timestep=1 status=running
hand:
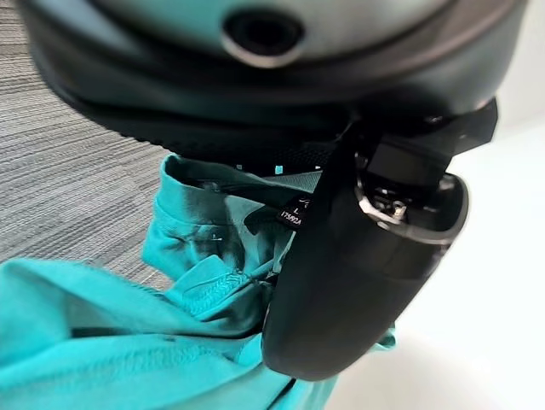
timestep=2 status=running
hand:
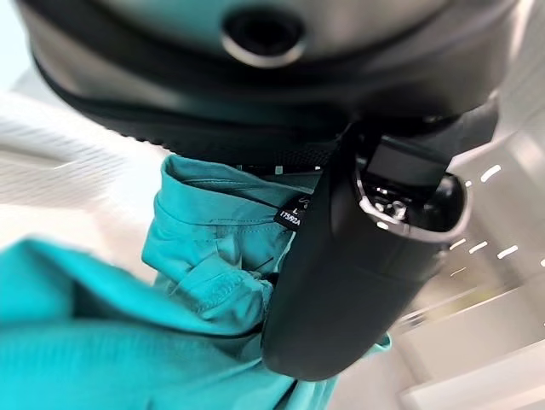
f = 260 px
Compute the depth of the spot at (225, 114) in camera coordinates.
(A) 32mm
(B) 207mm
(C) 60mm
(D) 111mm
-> C
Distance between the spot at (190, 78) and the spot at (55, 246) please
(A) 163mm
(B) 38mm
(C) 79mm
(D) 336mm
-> C
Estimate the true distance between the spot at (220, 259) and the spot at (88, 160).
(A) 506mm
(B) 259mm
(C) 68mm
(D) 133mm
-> B
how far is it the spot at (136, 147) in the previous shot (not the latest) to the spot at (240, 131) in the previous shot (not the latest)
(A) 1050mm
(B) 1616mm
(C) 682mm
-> C
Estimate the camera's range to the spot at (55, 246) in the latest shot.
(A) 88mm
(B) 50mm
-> A
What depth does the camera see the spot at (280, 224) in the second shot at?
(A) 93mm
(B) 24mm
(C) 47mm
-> A
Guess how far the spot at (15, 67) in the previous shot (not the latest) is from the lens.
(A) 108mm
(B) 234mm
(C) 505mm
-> C
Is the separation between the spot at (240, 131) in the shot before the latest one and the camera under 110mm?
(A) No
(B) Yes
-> B
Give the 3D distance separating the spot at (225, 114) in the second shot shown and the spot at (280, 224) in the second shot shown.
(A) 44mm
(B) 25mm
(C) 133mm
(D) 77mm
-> A
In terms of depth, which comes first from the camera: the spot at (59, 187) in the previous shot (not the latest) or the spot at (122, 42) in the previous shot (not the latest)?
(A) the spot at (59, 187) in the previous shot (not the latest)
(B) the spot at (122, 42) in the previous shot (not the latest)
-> B
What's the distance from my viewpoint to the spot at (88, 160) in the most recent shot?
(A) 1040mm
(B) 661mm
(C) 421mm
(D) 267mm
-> D
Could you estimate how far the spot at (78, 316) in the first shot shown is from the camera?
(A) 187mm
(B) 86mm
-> B
